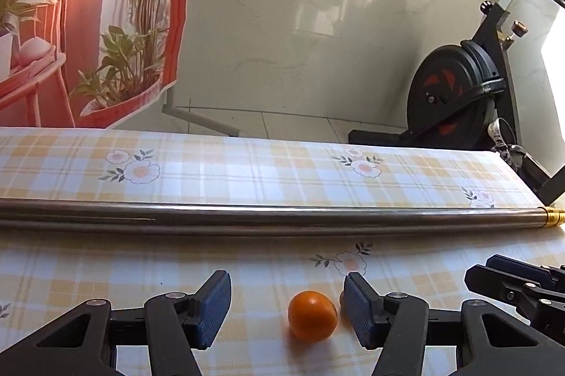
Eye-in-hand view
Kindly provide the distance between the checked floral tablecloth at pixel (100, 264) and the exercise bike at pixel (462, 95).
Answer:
117.9cm
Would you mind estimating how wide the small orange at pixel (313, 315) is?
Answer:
3.6cm
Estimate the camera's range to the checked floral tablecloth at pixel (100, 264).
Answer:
26.1cm
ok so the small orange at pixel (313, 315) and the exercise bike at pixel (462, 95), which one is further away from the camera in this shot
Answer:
The exercise bike
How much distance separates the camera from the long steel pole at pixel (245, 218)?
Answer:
30.4cm
